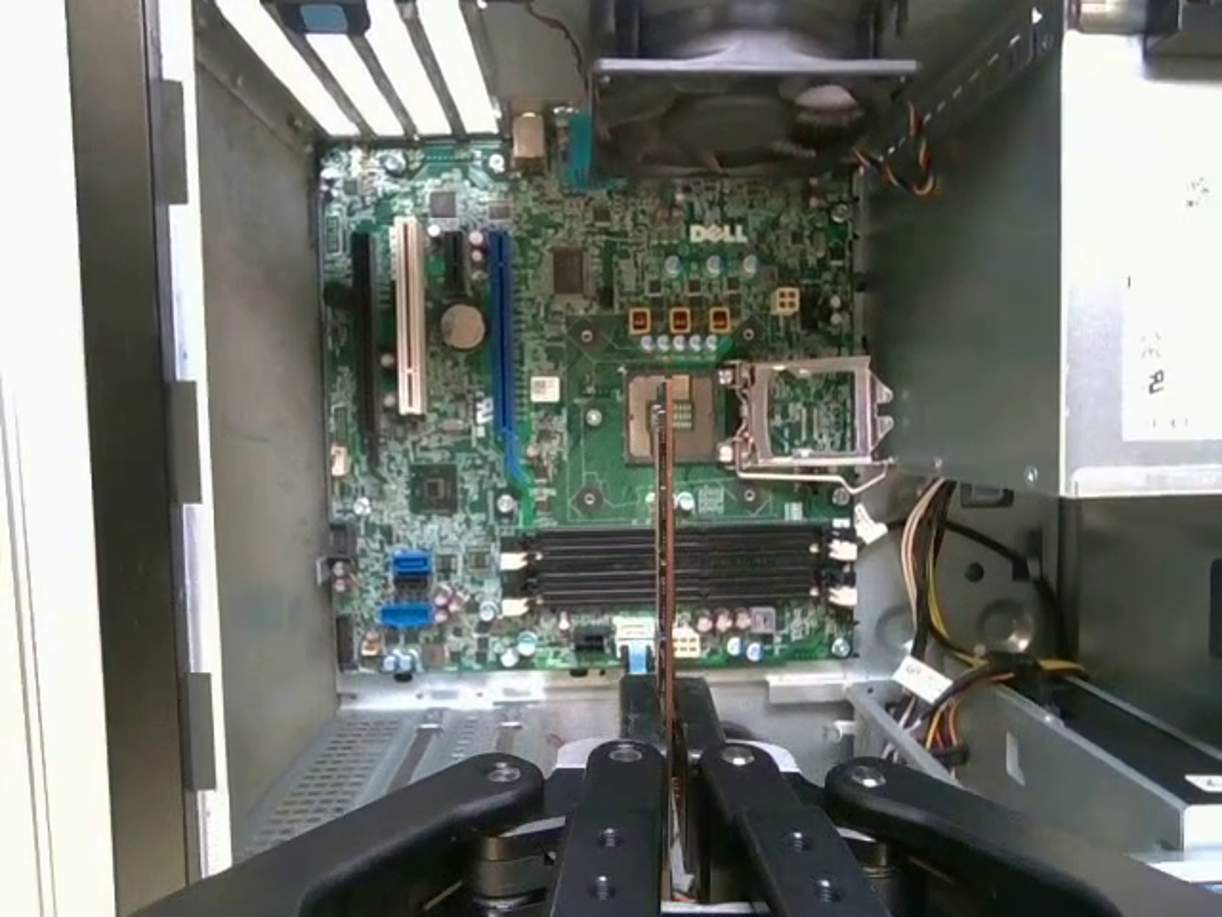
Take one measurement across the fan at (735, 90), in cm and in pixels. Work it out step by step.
Actual size ≈ 8.6 cm
Endpoints: (596, 90), (892, 90)
Size in the image = 892 - 596 = 296 px
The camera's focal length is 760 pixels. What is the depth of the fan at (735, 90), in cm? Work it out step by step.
Distance from the camera = focal length * actual size / size in the image = 760 * 8.6 / 296 = 22.1 cm
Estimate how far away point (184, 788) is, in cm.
19.7
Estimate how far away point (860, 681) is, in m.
0.37
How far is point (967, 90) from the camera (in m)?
0.25
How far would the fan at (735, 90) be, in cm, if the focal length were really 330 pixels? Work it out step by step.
Distance from the camera = focal length * actual size / size in the image = 330 * 8.6 / 296 = 9.6 cm
